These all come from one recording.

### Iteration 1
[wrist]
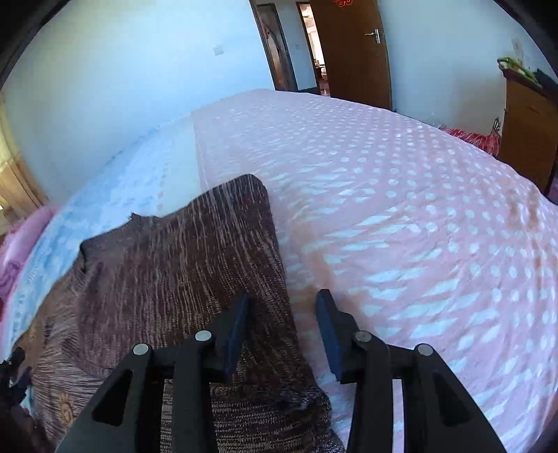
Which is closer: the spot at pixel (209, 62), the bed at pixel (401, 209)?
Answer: the bed at pixel (401, 209)

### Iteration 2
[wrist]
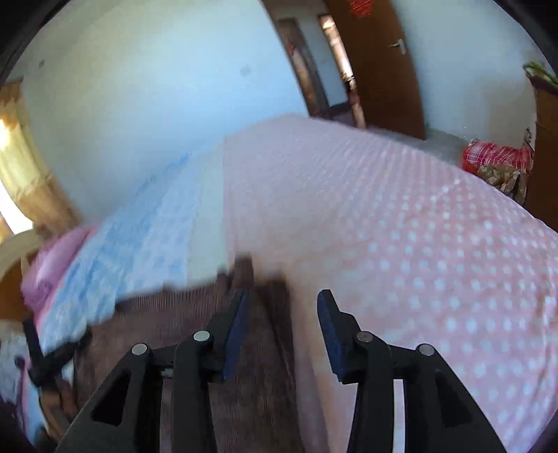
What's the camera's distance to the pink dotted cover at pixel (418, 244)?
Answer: 18.0 centimeters
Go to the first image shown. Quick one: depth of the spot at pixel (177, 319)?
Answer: 12.6 centimeters
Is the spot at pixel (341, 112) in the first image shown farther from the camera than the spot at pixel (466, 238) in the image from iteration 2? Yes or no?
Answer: yes
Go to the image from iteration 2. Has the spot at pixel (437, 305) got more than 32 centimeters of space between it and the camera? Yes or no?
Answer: no
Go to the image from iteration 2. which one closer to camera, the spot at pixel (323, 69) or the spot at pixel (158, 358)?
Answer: the spot at pixel (158, 358)
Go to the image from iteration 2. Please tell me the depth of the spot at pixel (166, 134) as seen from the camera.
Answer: 163.4 centimeters
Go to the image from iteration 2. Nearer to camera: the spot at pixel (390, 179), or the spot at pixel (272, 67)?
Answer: the spot at pixel (390, 179)
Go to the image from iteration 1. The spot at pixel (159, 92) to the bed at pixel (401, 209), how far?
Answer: 213.2 centimeters
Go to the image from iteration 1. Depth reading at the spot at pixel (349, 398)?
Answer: 7.7 centimeters
